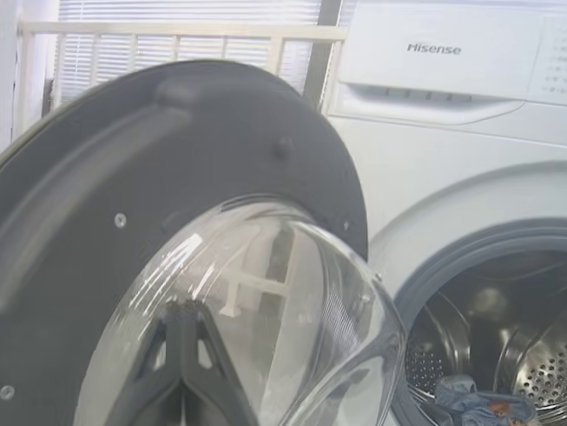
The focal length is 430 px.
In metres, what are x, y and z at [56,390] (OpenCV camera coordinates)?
(-0.118, 0.093, 0.194)

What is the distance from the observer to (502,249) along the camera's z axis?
52.6 centimetres

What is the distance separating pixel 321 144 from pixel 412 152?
0.667 ft

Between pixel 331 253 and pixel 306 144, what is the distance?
88mm

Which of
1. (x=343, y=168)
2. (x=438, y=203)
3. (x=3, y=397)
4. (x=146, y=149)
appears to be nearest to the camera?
(x=3, y=397)

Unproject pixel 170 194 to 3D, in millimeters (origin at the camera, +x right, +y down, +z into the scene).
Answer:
(-65, -11, 243)

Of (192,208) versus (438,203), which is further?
(438,203)

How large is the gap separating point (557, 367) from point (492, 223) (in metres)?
0.47

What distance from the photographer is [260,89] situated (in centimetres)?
29.7

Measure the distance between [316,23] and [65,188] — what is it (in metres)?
1.53

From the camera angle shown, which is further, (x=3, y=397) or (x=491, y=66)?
(x=491, y=66)

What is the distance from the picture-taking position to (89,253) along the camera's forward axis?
0.20 meters

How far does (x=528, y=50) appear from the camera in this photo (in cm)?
51.1

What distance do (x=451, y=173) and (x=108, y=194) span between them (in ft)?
1.38

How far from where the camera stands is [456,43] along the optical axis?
0.53 m

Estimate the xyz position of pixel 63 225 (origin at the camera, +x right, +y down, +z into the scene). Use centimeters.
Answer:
(-10.5, 0.5, 19.0)

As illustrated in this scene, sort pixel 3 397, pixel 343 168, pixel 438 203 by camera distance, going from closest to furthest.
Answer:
1. pixel 3 397
2. pixel 343 168
3. pixel 438 203

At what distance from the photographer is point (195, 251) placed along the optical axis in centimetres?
25.1

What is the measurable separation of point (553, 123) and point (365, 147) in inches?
7.27

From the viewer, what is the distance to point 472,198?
1.752 feet

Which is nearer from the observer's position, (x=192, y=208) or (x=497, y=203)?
(x=192, y=208)

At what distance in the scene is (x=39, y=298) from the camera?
182 mm

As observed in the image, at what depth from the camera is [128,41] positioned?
5.502 feet
